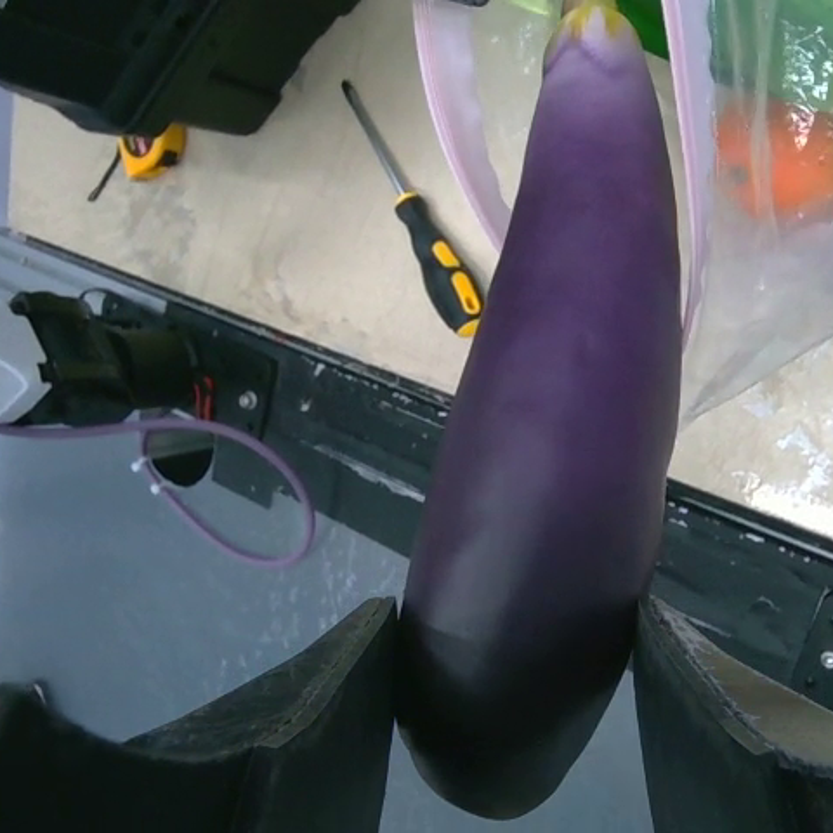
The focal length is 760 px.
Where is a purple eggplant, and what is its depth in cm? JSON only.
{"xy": [544, 511], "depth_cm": 13.1}
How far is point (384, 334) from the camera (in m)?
0.53
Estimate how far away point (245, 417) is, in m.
0.58
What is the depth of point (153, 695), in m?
0.70
